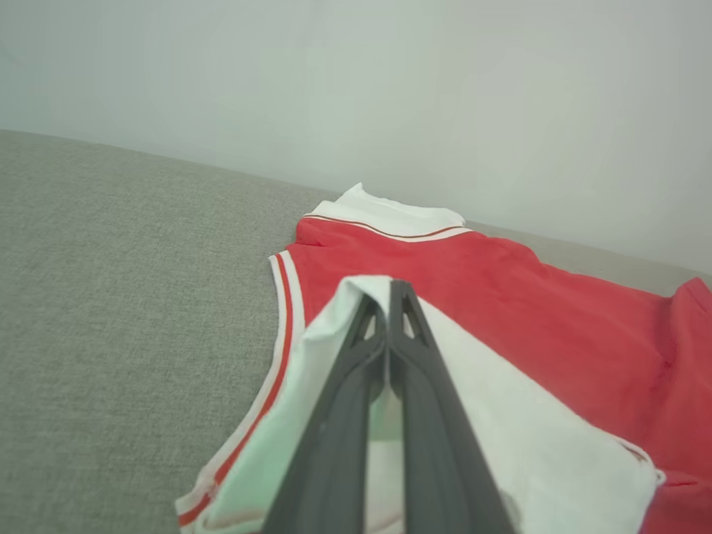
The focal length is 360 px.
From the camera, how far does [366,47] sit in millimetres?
437

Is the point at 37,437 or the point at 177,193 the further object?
the point at 177,193

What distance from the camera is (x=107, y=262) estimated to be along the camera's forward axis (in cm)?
22.0

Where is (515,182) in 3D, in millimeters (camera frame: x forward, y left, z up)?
(566, -256, 135)

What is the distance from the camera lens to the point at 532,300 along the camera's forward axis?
0.32 meters

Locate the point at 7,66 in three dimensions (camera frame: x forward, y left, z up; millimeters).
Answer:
(413, 387, 223)

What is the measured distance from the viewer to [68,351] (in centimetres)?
17.1

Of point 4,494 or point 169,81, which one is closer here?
point 4,494

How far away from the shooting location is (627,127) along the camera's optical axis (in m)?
0.52

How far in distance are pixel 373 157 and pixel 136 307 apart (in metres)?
0.40

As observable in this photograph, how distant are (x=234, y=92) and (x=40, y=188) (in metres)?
0.26

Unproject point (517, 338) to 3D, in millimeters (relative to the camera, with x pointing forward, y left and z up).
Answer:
(270, -125, -56)

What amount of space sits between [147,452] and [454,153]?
1.663 feet

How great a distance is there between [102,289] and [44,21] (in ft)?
1.25

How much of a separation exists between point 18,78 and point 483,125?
22.36 inches

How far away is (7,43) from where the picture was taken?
0.40 metres

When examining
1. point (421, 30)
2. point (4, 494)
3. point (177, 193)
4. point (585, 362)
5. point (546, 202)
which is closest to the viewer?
point (4, 494)

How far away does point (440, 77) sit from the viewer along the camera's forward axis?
18.30 inches

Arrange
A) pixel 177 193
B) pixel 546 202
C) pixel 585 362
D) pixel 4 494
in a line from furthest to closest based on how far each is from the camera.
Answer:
pixel 546 202
pixel 177 193
pixel 585 362
pixel 4 494

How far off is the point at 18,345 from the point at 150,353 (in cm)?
5.6

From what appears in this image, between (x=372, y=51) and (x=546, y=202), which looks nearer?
(x=372, y=51)

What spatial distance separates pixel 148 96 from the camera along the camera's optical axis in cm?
44.9

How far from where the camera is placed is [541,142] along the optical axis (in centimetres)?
52.9
